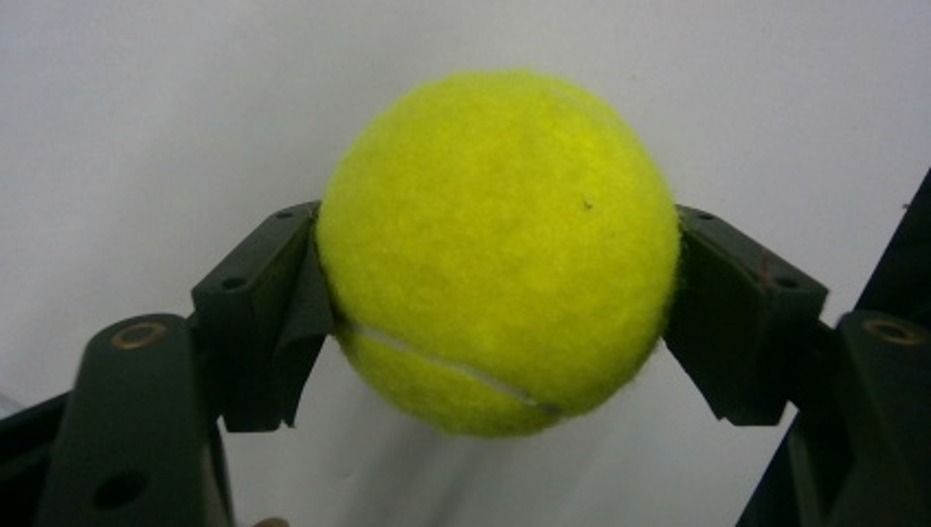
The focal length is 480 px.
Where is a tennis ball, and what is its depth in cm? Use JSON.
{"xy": [499, 220], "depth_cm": 7.0}
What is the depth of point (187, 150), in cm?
13.5
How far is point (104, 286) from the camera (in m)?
0.133
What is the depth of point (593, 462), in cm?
14.2
